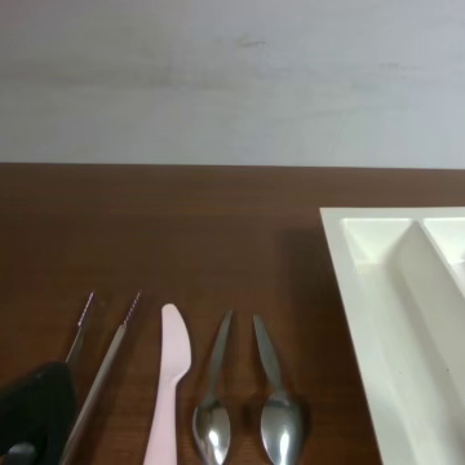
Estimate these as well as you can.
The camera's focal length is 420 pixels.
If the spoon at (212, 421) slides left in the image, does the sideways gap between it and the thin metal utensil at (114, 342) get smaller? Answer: yes
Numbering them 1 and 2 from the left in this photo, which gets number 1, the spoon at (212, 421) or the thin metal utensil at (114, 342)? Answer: the thin metal utensil
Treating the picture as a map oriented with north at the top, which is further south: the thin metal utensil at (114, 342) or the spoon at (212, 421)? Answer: the spoon
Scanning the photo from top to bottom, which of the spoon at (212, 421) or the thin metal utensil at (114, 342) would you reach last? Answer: the spoon
